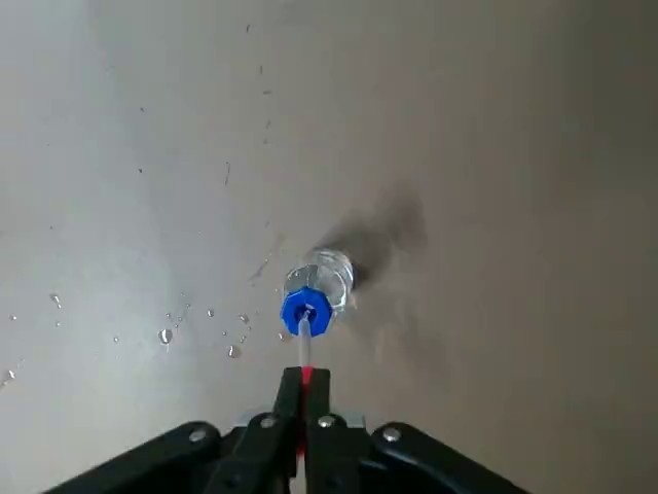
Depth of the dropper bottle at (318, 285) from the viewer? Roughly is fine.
29 centimetres
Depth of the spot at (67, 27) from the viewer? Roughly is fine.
36 centimetres
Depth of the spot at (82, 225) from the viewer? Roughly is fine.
40 centimetres
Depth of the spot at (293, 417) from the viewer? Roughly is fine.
12 centimetres
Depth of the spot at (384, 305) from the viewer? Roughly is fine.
38 centimetres
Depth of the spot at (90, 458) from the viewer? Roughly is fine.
45 centimetres
